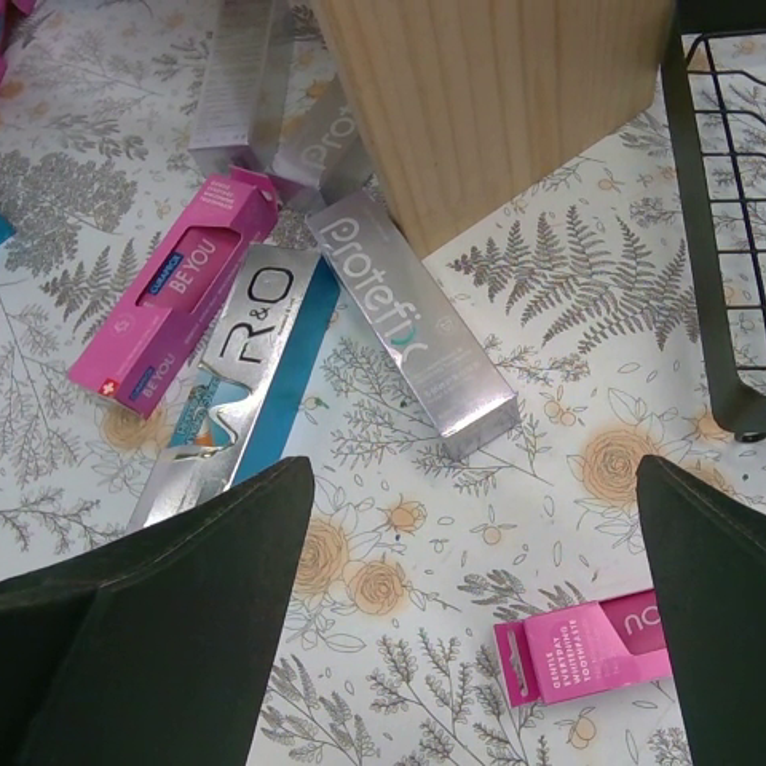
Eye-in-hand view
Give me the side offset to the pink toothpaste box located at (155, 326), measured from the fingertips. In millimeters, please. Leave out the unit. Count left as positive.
+187
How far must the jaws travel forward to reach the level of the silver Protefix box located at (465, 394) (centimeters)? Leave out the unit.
12.1
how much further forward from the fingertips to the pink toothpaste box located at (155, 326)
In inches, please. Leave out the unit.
7.1
